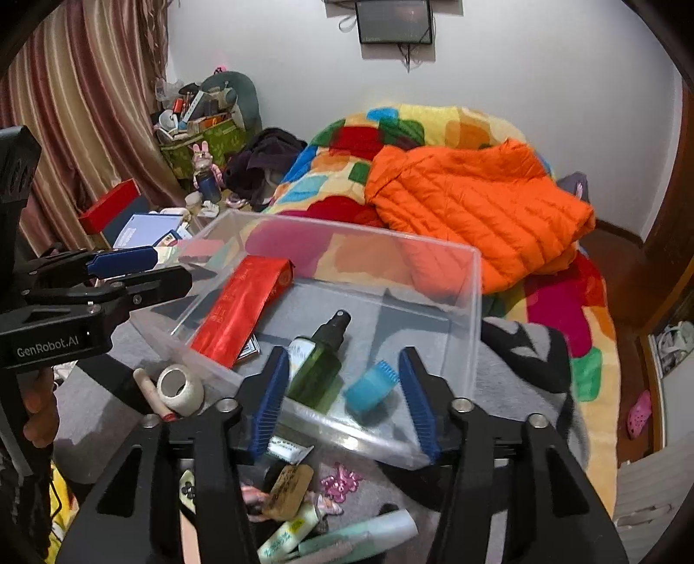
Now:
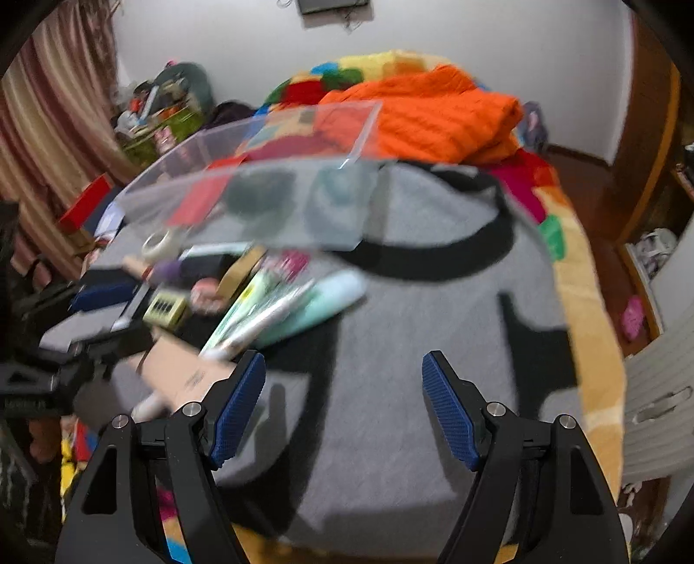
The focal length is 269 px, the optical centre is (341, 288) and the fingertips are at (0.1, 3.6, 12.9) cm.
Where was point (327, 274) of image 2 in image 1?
[381, 514]
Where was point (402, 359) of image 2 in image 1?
out of view
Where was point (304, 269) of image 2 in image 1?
[354, 491]
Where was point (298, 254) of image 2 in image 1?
[349, 468]
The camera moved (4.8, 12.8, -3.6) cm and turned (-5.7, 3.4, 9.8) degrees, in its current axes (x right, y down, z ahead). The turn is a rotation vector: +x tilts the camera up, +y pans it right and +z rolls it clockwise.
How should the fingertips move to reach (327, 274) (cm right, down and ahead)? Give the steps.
In image 1: (381, 514)
Lens distortion: too large to triangulate
Depth ≈ 18.4 cm
Right of the camera = (x - centre x) * depth / focal length = (327 - 341) * 18.4 / 269 = -1.0 cm
Down from the camera = (y - centre y) * depth / focal length = (274 - 288) * 18.4 / 269 = -1.0 cm
From the fingertips = (right, down, depth) - fingertips = (-1.0, -1.0, 18.4) - (0.1, 3.6, 12.9) = (-1.1, -4.6, 5.5) cm
If I closed now, would that point be between the fingertips? no
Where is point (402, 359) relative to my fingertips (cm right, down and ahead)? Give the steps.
In image 1: out of view, so can't triangulate
Depth ≈ 13.9 cm
Right of the camera ≈ 3.3 cm
Down from the camera ≈ 3.9 cm
From the fingertips = (right, down, depth) - fingertips = (3.3, 3.9, 13.9) - (0.1, 3.6, 12.9) = (3.2, 0.3, 1.0) cm
If I closed now, would that point be between the fingertips? maybe
